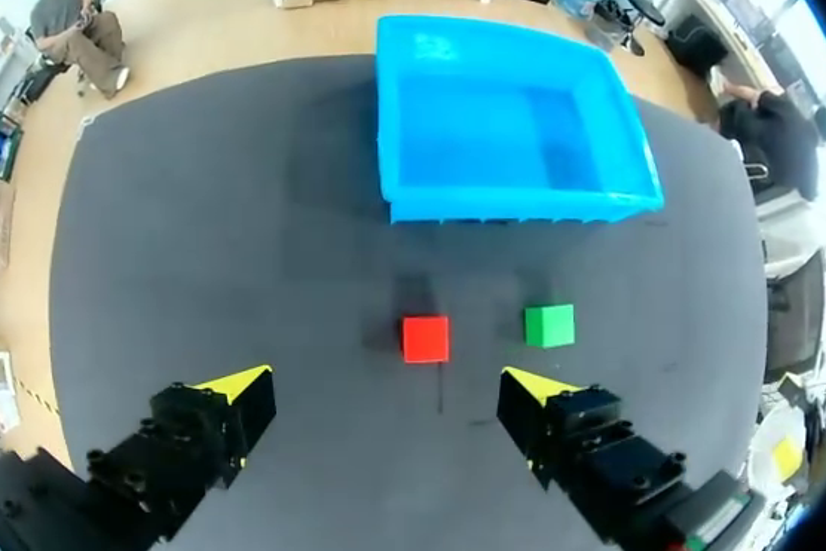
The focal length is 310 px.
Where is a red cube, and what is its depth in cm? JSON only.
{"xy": [425, 333], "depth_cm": 20.0}
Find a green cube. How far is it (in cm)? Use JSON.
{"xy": [551, 324], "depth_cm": 20.0}
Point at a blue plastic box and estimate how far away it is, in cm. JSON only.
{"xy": [508, 121], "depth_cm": 25.6}
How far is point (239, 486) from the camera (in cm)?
19.8
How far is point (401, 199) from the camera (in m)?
0.174
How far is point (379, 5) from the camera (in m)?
1.175
